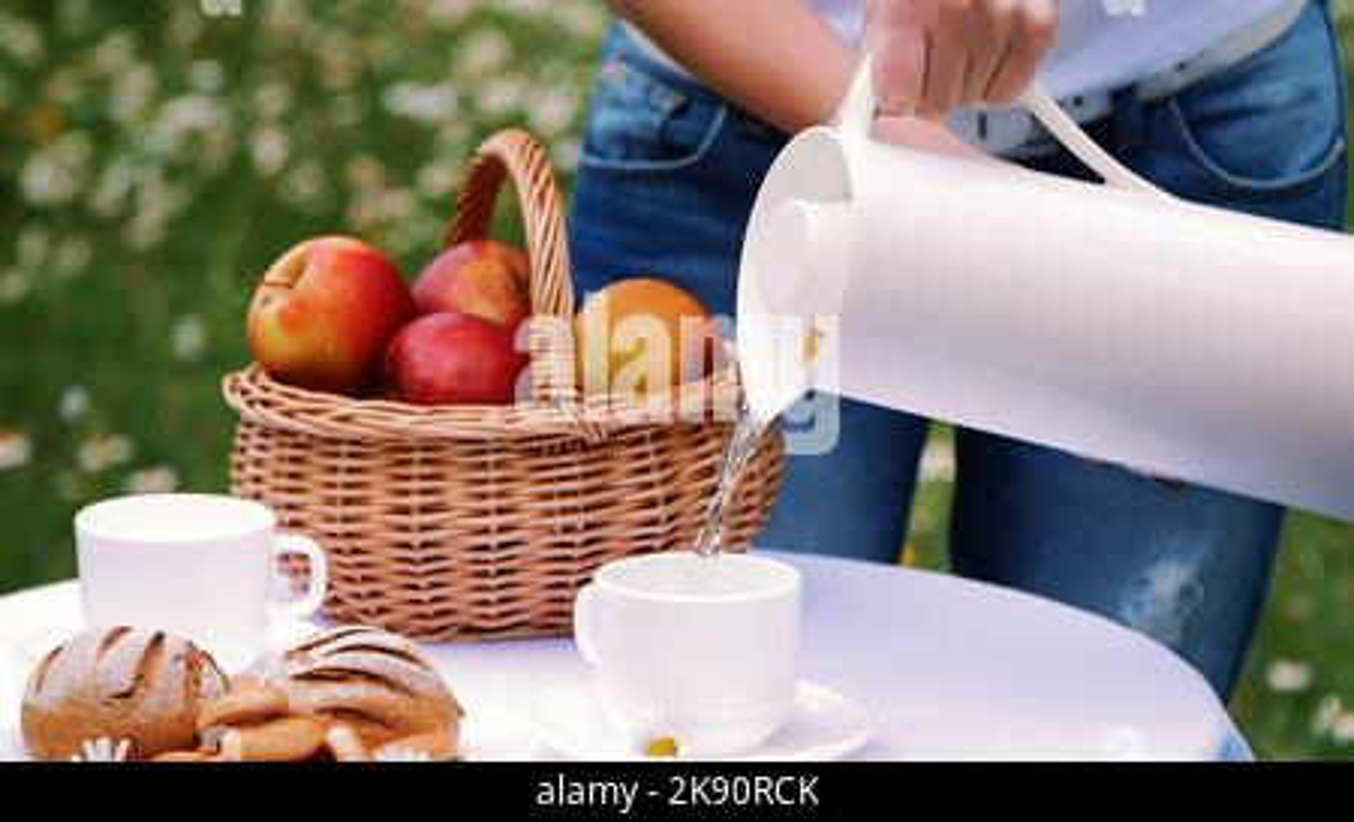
<question>If you stretched a string from the white saucer near column 792, row 742 straight to the round bread roll near column 118, row 694, how long would it be? Roughly is fine.</question>
<answer>about 1 ft</answer>
<question>The round bread roll near column 118, row 694 is how far from the camera? Roughly is fine.</question>
<answer>about 5 ft</answer>
<question>distance camera the red apple near column 326, row 314
Roughly is fine.</question>
<answer>about 6 ft</answer>
<question>need distance the red apple near column 326, row 314 to pixel column 777, row 630
Roughly is fine.</question>
<answer>about 1 ft</answer>
<question>How far does the wicker basket lie from the point of view of this shot? Roughly is fine.</question>
<answer>about 6 ft</answer>
<question>For my depth test, please say which of the white saucer near column 792, row 742 and pixel column 801, row 429 is the farther object.</question>
<answer>pixel column 801, row 429</answer>
<question>What depth does the camera see the white teacup with tea near column 194, row 570 at? Roughly is fine.</question>
<answer>about 6 ft</answer>
